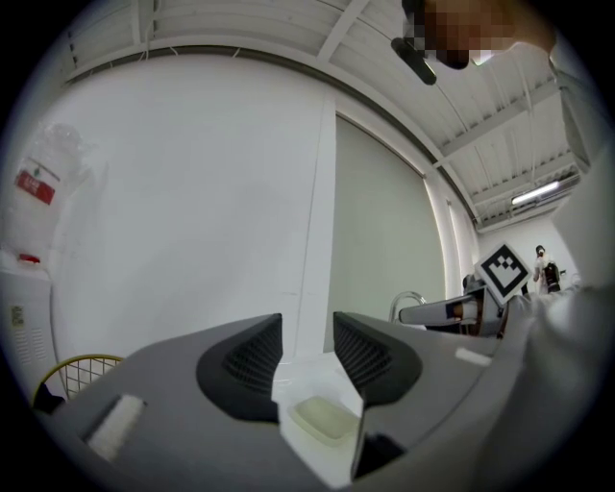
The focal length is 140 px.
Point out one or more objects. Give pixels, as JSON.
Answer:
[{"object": "soap dish", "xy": [326, 421]}]

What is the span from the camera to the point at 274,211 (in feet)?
1.475

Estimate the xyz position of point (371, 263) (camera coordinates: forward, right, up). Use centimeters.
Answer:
(77.3, 35.2, -9.5)

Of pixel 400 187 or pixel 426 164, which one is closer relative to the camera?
pixel 400 187

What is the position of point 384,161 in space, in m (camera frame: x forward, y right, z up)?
(1.163, 0.720, 0.804)

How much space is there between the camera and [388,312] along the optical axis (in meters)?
0.755

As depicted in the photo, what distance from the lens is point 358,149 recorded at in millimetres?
1020

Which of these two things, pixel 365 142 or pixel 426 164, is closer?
pixel 365 142

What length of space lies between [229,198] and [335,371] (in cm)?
62.3

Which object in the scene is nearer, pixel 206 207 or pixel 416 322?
pixel 416 322

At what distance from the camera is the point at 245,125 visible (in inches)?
18.97

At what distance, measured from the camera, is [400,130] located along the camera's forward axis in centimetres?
124.3

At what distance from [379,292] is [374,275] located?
105 mm

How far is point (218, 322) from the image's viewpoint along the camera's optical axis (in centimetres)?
31.3

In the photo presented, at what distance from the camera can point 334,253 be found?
68.4 cm

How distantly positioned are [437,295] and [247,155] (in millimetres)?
1794

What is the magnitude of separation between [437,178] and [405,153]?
1.914ft

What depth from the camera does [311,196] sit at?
1.724 feet
